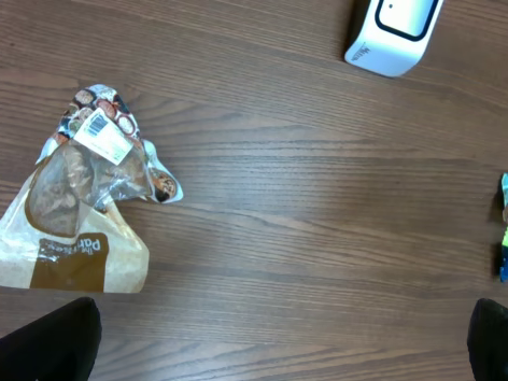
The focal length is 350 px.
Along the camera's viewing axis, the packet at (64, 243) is 34.6 cm out.
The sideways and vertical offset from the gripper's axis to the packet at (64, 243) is 21.4 cm to the left and 12.4 cm down.
